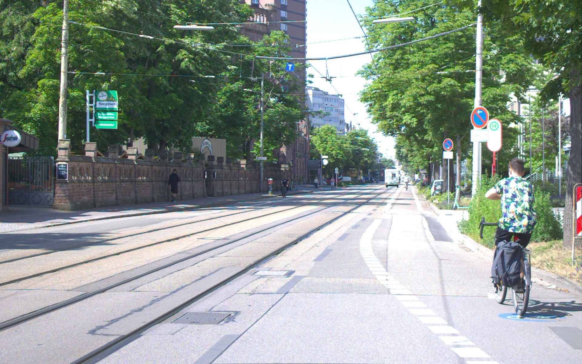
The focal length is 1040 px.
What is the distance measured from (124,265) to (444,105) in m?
34.5

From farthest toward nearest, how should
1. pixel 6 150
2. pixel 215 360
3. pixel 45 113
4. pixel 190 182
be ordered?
pixel 190 182, pixel 45 113, pixel 6 150, pixel 215 360

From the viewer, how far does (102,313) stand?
11.4 m

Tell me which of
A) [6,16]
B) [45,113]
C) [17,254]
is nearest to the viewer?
[17,254]

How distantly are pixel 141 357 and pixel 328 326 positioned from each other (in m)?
2.33

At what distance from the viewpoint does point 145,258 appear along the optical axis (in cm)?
1866

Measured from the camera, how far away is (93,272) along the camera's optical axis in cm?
1617

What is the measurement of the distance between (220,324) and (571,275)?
6.59m

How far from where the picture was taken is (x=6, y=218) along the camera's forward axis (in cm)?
3339

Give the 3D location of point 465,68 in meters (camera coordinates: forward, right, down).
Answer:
(49.73, 8.43, -5.22)

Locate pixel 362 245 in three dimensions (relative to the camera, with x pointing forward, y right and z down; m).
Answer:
(22.51, 1.60, 1.44)

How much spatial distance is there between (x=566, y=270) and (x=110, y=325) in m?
7.90

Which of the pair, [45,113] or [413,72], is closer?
[45,113]

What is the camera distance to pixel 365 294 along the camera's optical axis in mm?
13231

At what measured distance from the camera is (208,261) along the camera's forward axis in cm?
1818

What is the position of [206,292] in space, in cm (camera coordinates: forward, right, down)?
(1369, -109, 150)

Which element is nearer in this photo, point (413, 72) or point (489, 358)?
point (489, 358)

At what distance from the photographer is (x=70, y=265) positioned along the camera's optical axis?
17.5 meters

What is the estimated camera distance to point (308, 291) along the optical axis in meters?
13.5

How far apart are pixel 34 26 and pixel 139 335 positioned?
45.9 meters

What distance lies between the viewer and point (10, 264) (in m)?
17.5

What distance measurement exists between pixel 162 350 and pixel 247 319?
2.21 meters

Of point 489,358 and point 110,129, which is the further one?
point 110,129
